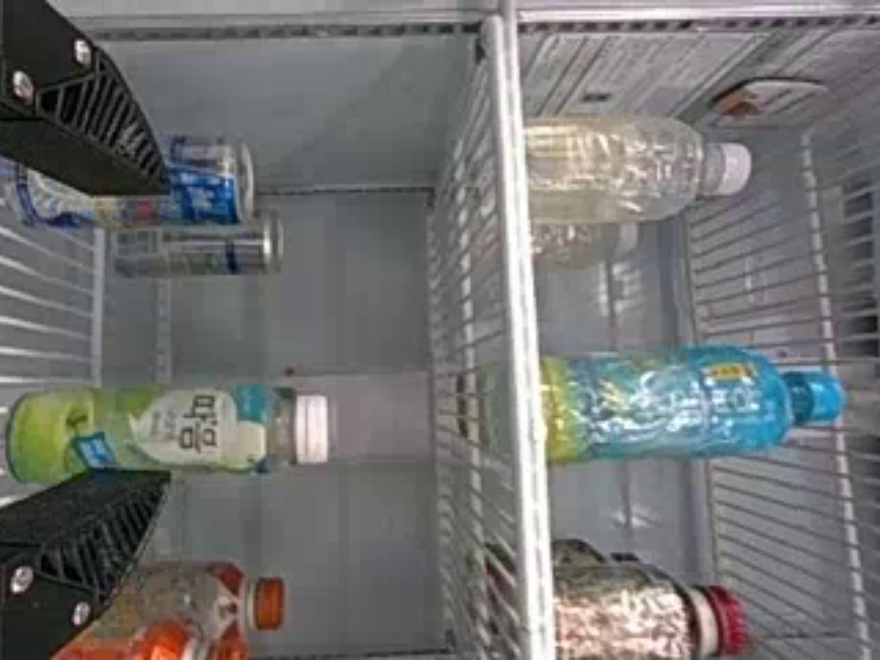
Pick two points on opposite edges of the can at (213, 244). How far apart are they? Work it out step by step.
Actual span ≈ 13.1 cm
Edge pixels: (113, 248), (281, 242)
Span in pixels = sqrt((281 - 113)^2 + (248 - 242)^2) = 168 px
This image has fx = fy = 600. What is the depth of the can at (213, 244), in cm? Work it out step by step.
Distance = focal length * actual span / span in pixels = 600 * 13.1 / 168 = 46.8 cm
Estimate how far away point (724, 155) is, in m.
0.344
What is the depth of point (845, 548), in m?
0.456
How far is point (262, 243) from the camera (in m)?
0.471
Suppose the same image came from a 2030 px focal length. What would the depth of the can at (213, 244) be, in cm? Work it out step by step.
Distance = focal length * actual span / span in pixels = 2030 * 13.1 / 168 = 158.3 cm
